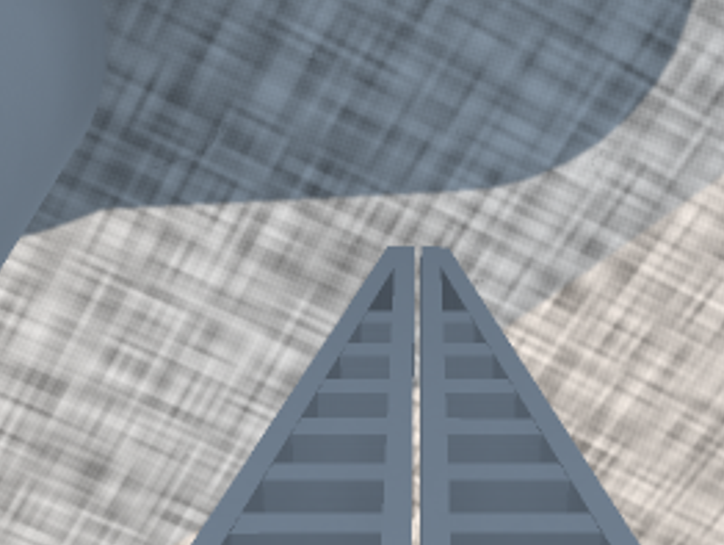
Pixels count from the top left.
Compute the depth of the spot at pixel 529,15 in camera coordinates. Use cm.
23.5 cm
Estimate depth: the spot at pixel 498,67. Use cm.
24.0 cm
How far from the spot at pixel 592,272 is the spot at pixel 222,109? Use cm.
8.9 cm
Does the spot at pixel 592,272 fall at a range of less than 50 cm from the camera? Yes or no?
Yes
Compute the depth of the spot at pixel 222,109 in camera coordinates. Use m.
0.246 m
